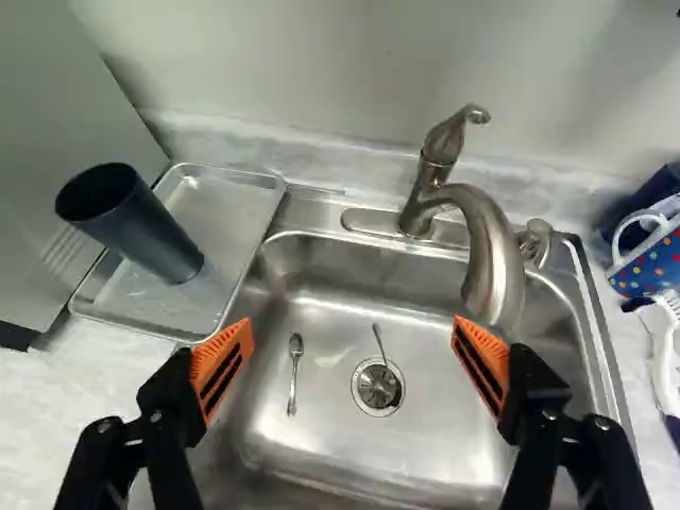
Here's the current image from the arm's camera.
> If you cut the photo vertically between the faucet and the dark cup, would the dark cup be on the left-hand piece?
yes
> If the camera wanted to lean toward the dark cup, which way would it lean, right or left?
left
